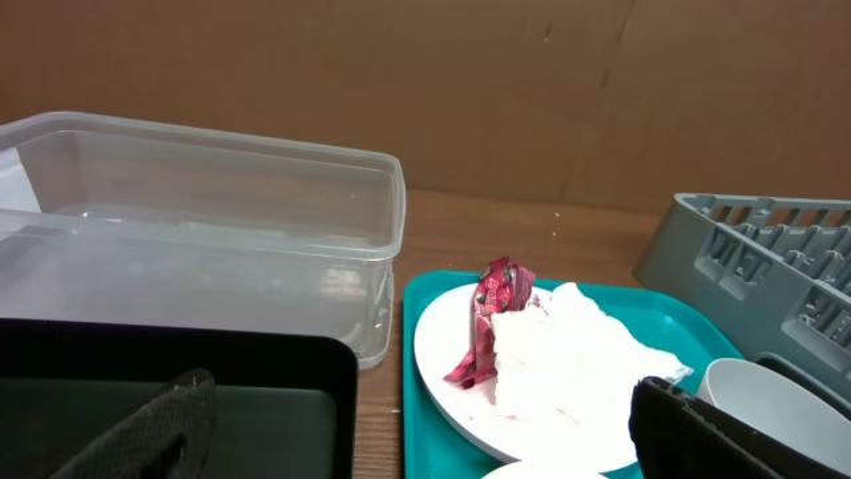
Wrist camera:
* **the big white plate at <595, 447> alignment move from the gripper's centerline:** 11.1 centimetres to the right and 17.4 centimetres down
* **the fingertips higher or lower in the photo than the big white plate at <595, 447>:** higher
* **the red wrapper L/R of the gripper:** right
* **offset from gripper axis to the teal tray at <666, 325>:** 23.7 centimetres to the right and 19.0 centimetres down
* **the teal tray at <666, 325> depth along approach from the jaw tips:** 27.5 centimetres
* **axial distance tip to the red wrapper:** 23.9 centimetres
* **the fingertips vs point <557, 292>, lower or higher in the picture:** lower
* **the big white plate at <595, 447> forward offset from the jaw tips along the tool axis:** 12.3 centimetres
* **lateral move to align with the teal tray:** 23.7 centimetres to the right
